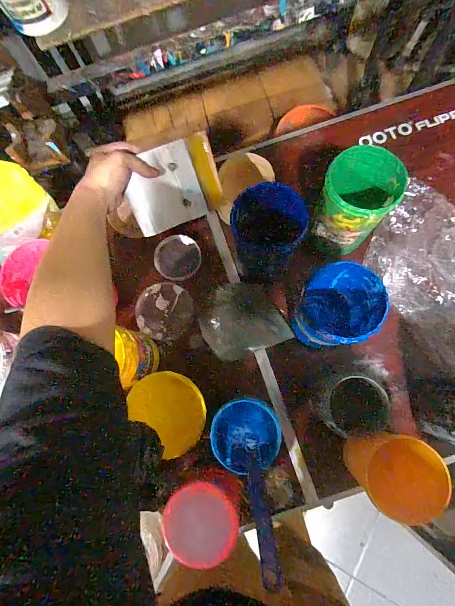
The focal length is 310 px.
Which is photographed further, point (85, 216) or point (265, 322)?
point (265, 322)

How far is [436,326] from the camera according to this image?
18.74 inches

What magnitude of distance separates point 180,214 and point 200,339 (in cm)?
19.5

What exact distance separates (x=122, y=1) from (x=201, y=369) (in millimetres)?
662

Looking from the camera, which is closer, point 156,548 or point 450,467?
point 156,548

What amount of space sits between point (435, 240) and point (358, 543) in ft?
3.572

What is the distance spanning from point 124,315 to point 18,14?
0.537 metres

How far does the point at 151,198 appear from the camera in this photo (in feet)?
1.375

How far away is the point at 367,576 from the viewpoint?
3.511ft

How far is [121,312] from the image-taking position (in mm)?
510

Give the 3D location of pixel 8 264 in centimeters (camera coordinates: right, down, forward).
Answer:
(-28.1, -5.0, 40.4)

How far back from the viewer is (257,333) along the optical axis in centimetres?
50.2

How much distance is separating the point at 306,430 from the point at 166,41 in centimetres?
69.5

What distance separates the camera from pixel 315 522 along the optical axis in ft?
3.598

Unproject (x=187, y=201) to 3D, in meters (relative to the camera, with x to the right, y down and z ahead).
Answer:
(-0.056, -0.143, 0.440)

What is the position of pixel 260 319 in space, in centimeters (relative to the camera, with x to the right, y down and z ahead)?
(5.2, 2.7, 50.5)

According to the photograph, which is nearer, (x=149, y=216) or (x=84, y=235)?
(x=84, y=235)

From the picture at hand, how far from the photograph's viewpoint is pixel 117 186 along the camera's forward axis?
374 mm

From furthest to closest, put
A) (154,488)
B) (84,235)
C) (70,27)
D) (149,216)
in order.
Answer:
1. (70,27)
2. (149,216)
3. (154,488)
4. (84,235)

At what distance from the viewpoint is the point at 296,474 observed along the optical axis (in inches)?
18.21

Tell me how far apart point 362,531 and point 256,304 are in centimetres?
105.3

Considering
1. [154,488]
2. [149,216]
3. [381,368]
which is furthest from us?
[381,368]

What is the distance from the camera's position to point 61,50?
1.937 ft
